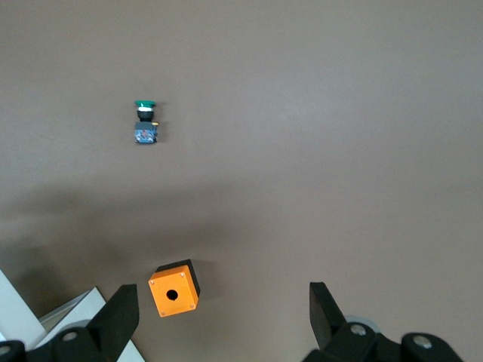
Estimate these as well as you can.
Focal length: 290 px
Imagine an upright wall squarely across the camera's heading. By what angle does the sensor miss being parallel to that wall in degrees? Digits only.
81
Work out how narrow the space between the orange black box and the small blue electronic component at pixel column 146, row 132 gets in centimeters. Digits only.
24.2
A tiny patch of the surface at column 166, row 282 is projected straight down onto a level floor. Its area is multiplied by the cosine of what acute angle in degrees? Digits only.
2
